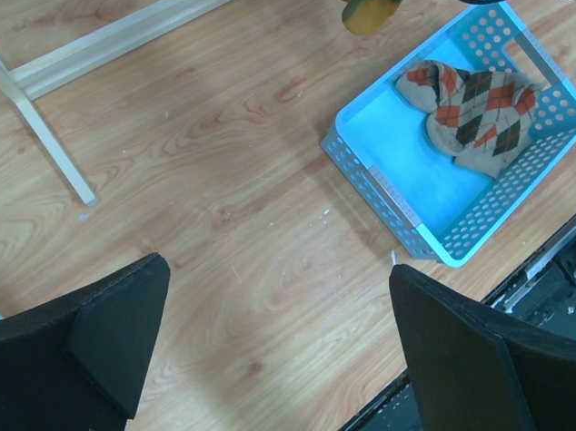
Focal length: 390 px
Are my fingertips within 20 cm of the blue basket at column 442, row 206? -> no
